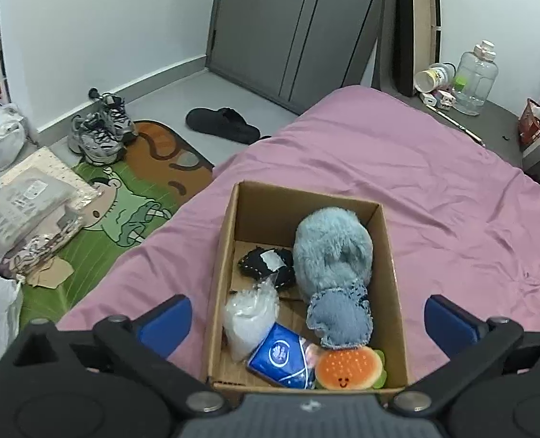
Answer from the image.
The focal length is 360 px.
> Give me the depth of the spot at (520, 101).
The range from the camera to the spot at (520, 101) is 931 millimeters.
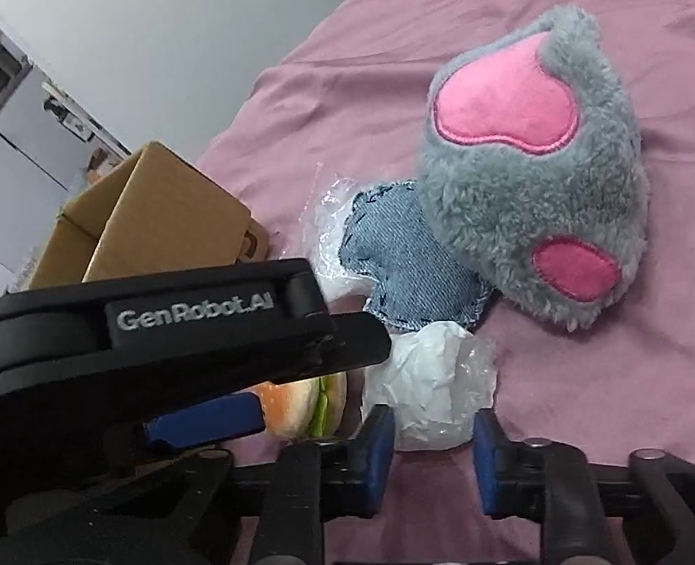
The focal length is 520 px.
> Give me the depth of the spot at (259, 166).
The range from the camera to the spot at (259, 166) is 374 millimeters.
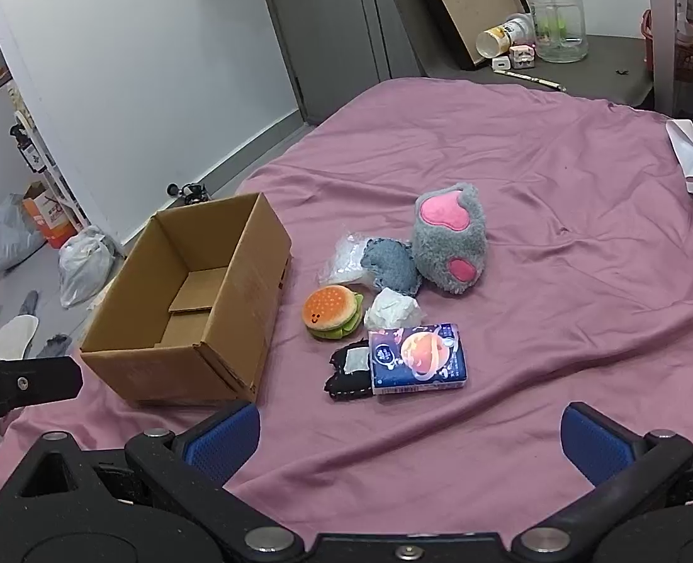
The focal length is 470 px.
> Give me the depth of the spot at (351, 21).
The range from the camera to the spot at (351, 21) is 1404 millimeters.
